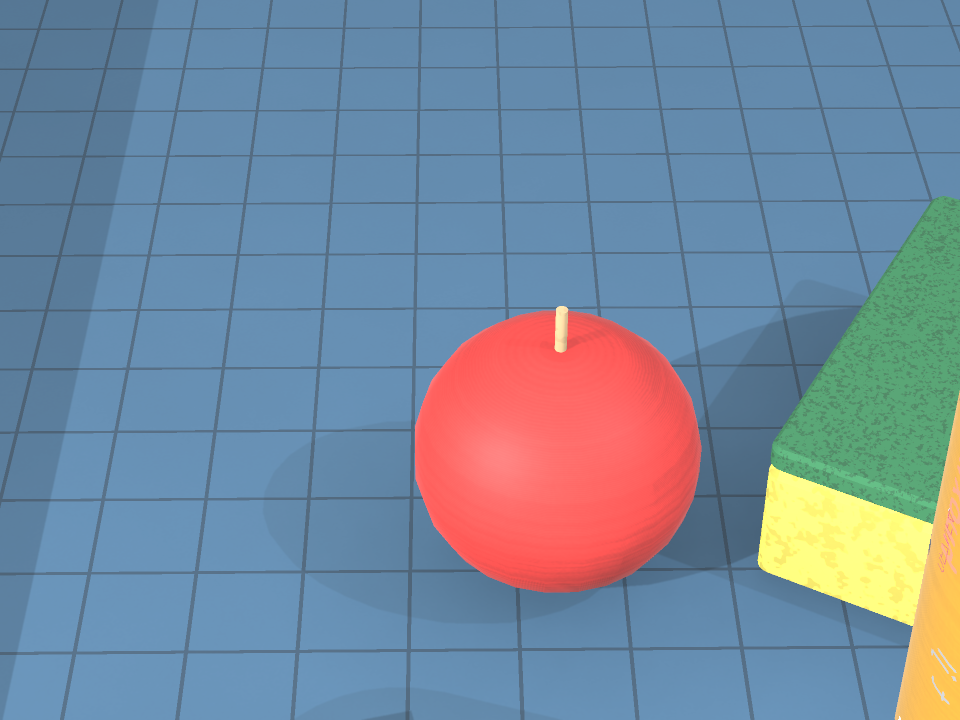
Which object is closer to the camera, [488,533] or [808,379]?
[488,533]

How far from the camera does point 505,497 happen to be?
41.4cm

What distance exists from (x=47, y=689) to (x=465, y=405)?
10.5 centimetres

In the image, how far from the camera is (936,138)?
588 mm

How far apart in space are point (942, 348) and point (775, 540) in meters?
0.058

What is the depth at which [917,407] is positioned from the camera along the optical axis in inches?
17.29

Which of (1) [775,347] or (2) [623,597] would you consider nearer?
(2) [623,597]

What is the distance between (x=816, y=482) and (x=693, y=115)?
19.5cm

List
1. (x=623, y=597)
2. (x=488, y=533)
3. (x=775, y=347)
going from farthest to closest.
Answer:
(x=775, y=347) → (x=623, y=597) → (x=488, y=533)

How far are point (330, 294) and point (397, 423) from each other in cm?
5.4

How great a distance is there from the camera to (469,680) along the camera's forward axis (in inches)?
16.85

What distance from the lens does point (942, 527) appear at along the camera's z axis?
31.2cm

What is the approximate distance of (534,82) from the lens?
610 mm

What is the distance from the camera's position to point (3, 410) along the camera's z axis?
494 mm

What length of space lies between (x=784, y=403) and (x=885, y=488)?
0.079 m

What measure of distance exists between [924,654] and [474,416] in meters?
0.122

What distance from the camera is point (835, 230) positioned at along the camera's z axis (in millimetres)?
553

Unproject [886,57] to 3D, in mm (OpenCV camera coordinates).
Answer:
(123, -92, 622)

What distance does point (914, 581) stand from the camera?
430 mm

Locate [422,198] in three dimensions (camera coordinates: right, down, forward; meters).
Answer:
(-0.016, -0.044, 0.564)

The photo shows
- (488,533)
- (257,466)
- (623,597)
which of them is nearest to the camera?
(488,533)

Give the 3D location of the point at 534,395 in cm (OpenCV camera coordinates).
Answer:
(1.1, 0.7, 41.5)
